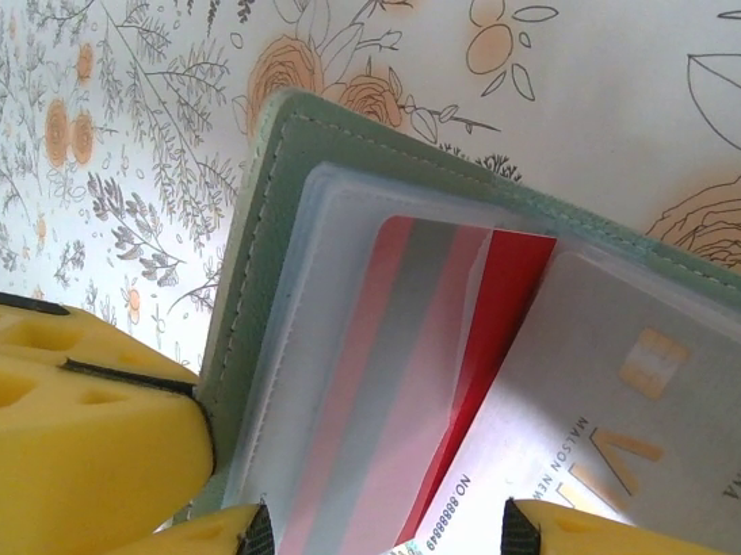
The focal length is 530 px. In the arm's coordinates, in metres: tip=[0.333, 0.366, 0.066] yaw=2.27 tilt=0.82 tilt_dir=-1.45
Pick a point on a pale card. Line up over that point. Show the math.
Pale card: pixel (622, 406)
Going straight down, the gripper lands at: (497, 473)
Gap right in the image: about 0.029 m
Gap up in the image: about 0.019 m
Image right, in the arm's axes = (cos(yaw), sin(yaw)) = (cos(2.27), sin(2.27)) = (-0.644, 0.765)
Image up, in the arm's axes = (-sin(yaw), cos(yaw)) = (-0.765, -0.644)
Move = gap right * image right + gap up * image up = 0.029 * (-0.644, 0.765) + 0.019 * (-0.765, -0.644) = (-0.033, 0.010) m
New position = tip + move = (0.333, 0.366) + (-0.033, 0.010) = (0.300, 0.376) m
Length of the move = sqrt((-0.033)^2 + 0.010^2) = 0.034 m
Already lined up (within 0.02 m)? 0.034 >= 0.02, so no
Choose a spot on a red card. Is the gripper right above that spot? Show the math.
Red card: pixel (507, 287)
Going straight down, the gripper lands at: (497, 473)
Gap right in the image: about 0.007 m
Gap up in the image: about 0.042 m
Image right, in the arm's axes = (cos(yaw), sin(yaw)) = (cos(2.27), sin(2.27)) = (-0.644, 0.765)
Image up, in the arm's axes = (-sin(yaw), cos(yaw)) = (-0.765, -0.644)
Move = gap right * image right + gap up * image up = 0.007 * (-0.644, 0.765) + 0.042 * (-0.765, -0.644) = (-0.037, -0.022) m
New position = tip + move = (0.333, 0.366) + (-0.037, -0.022) = (0.296, 0.344) m
Length of the move = sqrt((-0.037)^2 + (-0.022)^2) = 0.043 m
Lined up (within 0.02 m)? 0.043 >= 0.02, so no
